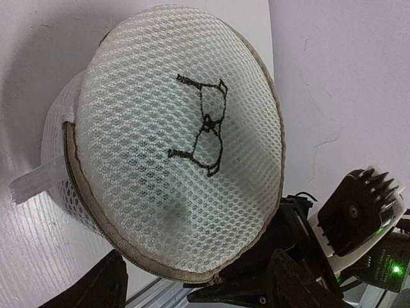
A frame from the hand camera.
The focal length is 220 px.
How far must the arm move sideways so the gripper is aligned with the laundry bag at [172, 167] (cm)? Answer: Should be 1.1 centimeters to the left.
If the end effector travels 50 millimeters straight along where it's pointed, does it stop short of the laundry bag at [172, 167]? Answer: No
